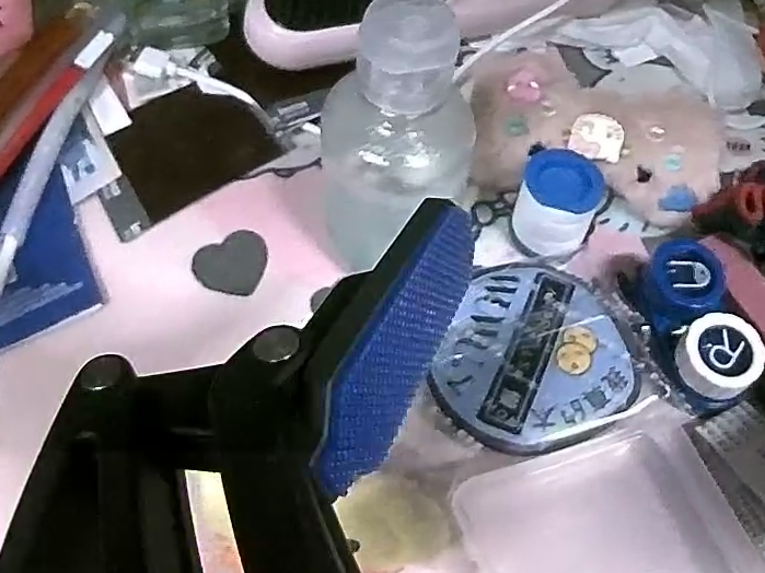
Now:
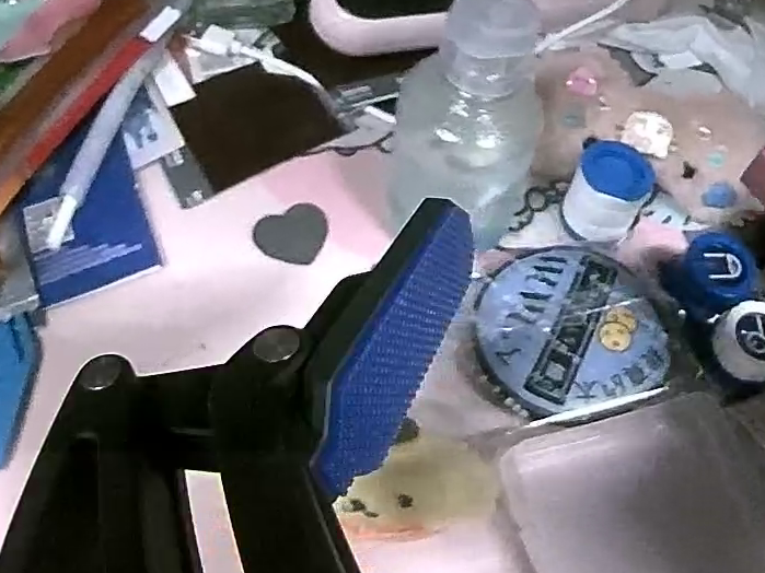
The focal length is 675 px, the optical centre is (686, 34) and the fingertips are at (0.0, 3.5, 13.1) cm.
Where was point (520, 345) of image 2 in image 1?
[472, 372]
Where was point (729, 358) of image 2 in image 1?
[694, 375]
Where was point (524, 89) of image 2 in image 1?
[451, 101]
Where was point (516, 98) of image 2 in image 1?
[441, 113]
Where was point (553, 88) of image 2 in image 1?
[492, 95]
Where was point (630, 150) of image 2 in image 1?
[578, 157]
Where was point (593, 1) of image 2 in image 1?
out of view
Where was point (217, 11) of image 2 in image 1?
[152, 32]
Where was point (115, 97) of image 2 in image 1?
[51, 130]
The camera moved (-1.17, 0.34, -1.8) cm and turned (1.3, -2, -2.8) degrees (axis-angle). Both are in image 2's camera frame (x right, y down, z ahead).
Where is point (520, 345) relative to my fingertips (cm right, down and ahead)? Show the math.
Match in image 1: (472, 372)
Lens distortion: too large to triangulate
Depth by eye ≈ 19.7 cm
Right of the camera ≈ -5.4 cm
Down from the camera ≈ 10.0 cm
From the fingertips = (right, down, depth) − fingertips = (-5.4, 10.0, 19.7) − (0.0, 3.5, 13.1) = (-5.4, 6.5, 6.6) cm
Is that point where the fingertips would close? no
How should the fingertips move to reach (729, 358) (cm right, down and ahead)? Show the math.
Match in image 1: (694, 375)
Lens distortion: too large to triangulate
Depth by eye ≈ 21.9 cm
Right of the camera ≈ 1.5 cm
Down from the camera ≈ 11.4 cm
From the fingertips = (right, down, depth) − fingertips = (1.5, 11.4, 21.9) − (0.0, 3.5, 13.1) = (1.5, 7.9, 8.8) cm
Is that point where the fingertips would close? no
